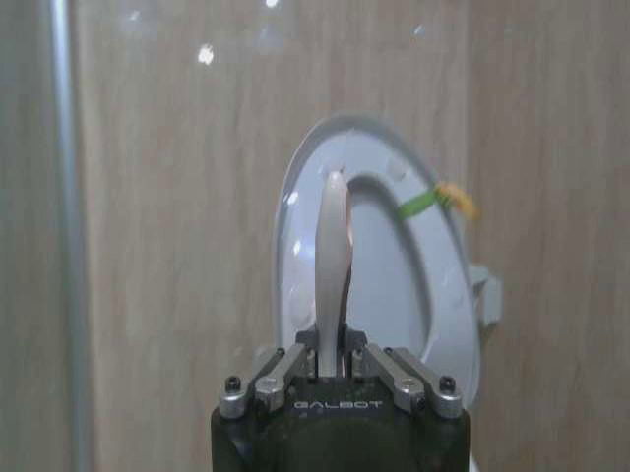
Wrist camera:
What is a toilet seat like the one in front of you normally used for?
It is for sitting on while using the toilet.
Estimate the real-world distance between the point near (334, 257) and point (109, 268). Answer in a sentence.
The distance separating the point near (334, 257) and point (109, 268) is roughly 762mm.
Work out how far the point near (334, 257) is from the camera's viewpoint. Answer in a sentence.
The photo places the point near (334, 257) at a depth of 167mm.
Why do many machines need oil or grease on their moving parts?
Lubrication reduces friction and wear, so the parts move smoothly and last longer.
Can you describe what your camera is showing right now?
My gripper is holding a pale, elongated object in front of an oval toilet seat and lid, with a shiny, wood-grained beige surface behind them.
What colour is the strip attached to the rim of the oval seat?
It is green, with a yellow-orange end.
